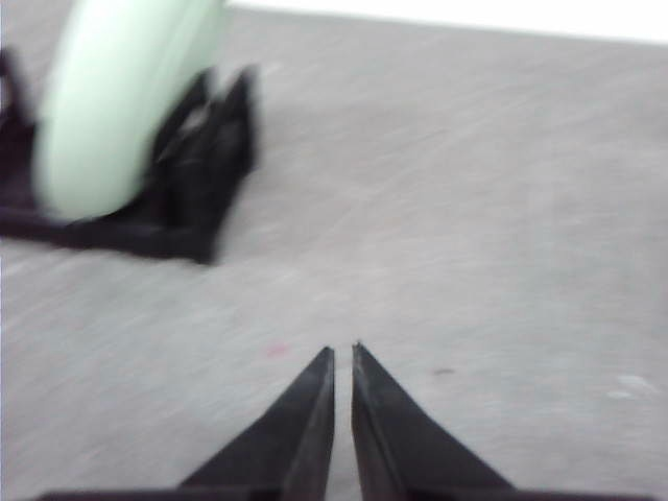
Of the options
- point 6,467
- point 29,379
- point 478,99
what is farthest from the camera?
point 478,99

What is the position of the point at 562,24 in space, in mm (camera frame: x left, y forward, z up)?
(-291, 630, 298)

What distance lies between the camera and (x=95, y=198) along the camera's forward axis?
238mm

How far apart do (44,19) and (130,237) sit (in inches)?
17.58

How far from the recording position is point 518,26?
0.64 metres

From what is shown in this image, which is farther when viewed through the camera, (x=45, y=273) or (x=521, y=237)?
(x=521, y=237)

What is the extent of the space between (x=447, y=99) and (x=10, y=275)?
400 mm

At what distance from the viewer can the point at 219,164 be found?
29.2 cm

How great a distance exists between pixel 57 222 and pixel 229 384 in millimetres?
151

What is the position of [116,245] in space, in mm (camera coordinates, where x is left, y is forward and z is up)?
(141, 295, 2)

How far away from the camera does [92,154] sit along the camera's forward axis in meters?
0.21

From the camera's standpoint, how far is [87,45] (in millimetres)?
185

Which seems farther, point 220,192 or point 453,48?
point 453,48

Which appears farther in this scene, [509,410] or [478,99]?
[478,99]

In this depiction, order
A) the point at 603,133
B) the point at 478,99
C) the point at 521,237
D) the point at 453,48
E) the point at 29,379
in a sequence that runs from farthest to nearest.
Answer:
the point at 453,48 → the point at 478,99 → the point at 603,133 → the point at 521,237 → the point at 29,379

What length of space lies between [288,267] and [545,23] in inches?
21.55

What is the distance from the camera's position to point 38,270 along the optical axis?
0.28 metres

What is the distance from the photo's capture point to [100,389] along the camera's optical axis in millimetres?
233

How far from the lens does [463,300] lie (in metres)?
0.29

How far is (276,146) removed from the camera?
400 millimetres

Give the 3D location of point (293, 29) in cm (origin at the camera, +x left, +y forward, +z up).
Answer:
(6.1, 59.1, 27.4)

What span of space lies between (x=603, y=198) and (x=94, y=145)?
0.35m

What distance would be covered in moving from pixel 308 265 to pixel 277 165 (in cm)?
11.4
